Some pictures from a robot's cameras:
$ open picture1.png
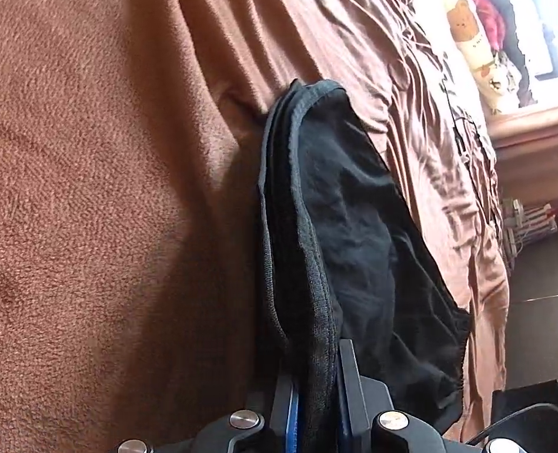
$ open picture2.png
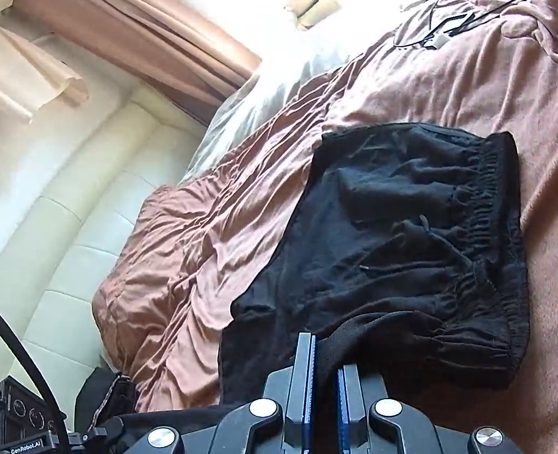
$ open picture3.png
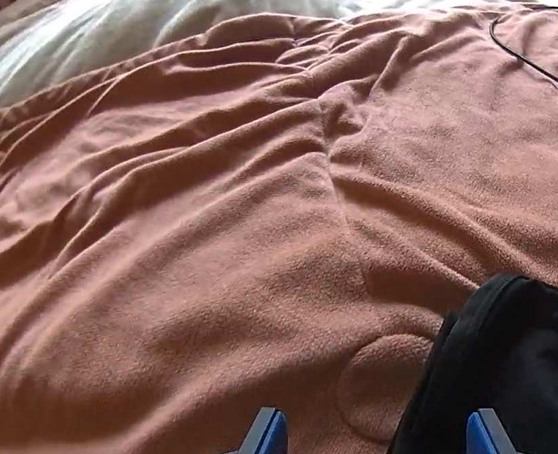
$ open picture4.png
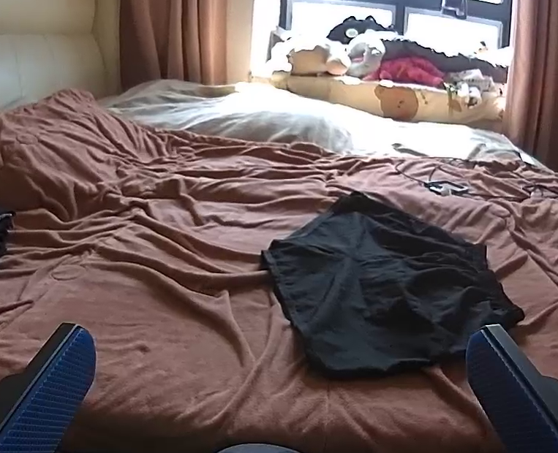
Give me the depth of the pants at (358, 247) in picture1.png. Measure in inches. 9.9 inches
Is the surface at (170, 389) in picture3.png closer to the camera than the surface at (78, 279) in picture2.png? Yep
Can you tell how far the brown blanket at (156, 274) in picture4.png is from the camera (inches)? 24.5 inches
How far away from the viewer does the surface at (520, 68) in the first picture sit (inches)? 55.7 inches
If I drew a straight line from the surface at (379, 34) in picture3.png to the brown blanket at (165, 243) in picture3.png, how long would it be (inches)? 11.0 inches
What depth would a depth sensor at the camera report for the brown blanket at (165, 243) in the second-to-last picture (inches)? 9.9 inches
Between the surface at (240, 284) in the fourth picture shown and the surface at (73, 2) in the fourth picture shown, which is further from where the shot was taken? The surface at (73, 2) in the fourth picture shown
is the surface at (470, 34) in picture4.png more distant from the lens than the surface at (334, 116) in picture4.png Yep
